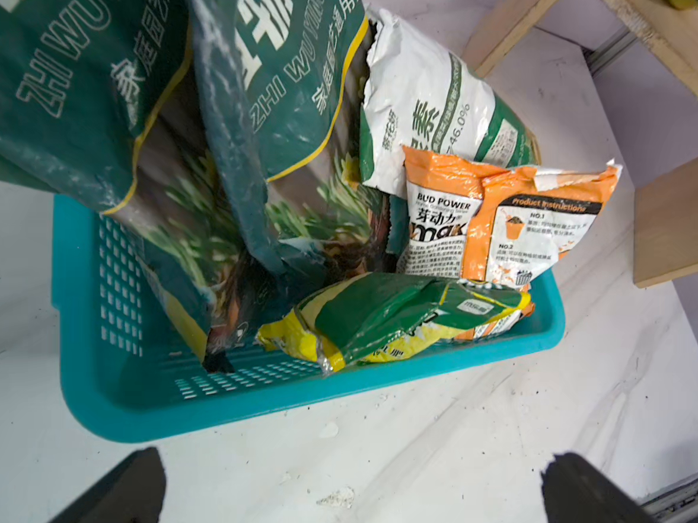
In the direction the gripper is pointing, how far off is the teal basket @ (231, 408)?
approximately 8.3 cm
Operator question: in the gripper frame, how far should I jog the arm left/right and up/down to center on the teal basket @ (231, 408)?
left 6.6 cm, down 7.0 cm
